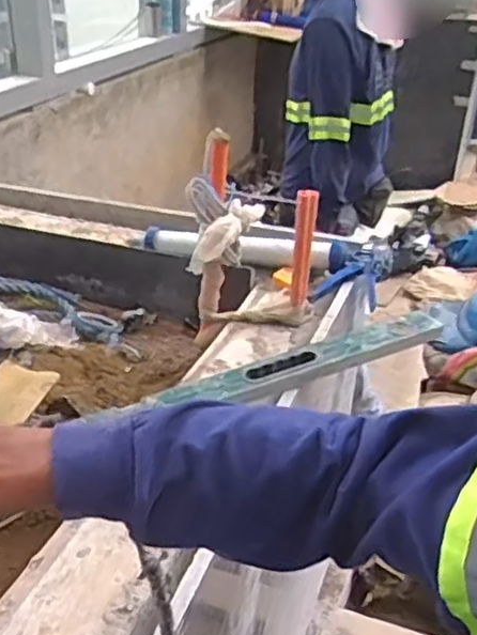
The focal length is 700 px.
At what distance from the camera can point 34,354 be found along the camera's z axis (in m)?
1.233

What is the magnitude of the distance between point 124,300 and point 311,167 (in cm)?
59.3

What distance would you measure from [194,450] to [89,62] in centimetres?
255.1

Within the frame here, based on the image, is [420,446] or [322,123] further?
[322,123]

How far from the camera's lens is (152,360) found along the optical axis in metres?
1.256

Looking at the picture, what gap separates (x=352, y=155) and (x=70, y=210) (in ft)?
2.324

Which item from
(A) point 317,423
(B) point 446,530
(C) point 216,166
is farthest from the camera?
(C) point 216,166

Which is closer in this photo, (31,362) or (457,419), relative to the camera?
(457,419)

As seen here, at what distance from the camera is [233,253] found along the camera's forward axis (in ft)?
3.816

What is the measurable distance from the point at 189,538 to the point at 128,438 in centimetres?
7.7

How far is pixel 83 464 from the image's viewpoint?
391 mm

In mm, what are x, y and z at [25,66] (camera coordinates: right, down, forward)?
(-744, -868, 2454)

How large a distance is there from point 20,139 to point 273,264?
1.397 m

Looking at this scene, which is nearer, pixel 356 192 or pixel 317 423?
pixel 317 423

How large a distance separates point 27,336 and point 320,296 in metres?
0.524

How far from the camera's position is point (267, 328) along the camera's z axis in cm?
119.6

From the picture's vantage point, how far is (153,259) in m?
1.416

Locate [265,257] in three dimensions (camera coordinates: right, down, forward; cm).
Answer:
(5.2, -11.6, 138.1)

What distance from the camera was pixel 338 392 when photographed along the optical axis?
164.8cm

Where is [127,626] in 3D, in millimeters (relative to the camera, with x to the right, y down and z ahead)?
(-113, 317, 691)

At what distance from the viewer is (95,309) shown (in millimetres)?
1408

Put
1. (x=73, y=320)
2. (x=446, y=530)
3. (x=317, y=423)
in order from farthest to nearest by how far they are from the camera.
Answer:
(x=73, y=320), (x=317, y=423), (x=446, y=530)

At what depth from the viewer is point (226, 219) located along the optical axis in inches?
43.44
